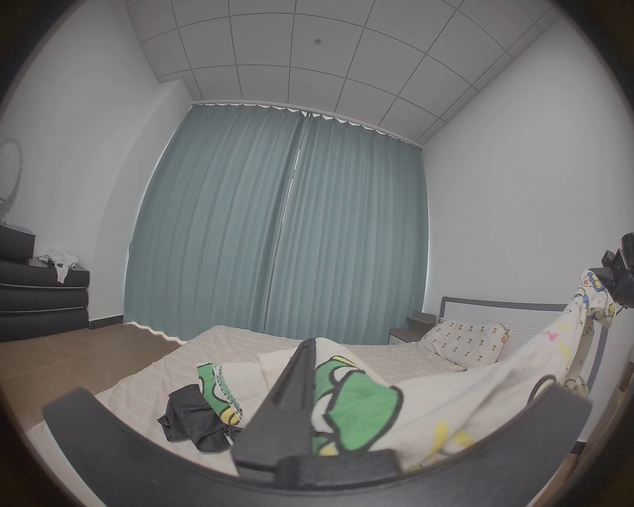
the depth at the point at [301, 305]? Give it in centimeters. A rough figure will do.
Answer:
151 centimeters
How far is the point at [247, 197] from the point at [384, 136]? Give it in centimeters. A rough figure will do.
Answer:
194 centimeters
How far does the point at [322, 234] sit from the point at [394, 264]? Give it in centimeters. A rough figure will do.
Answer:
83 centimeters
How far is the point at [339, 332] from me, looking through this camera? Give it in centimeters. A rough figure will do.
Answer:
153 centimeters
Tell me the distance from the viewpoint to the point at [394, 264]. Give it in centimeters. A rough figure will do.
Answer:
171 centimeters
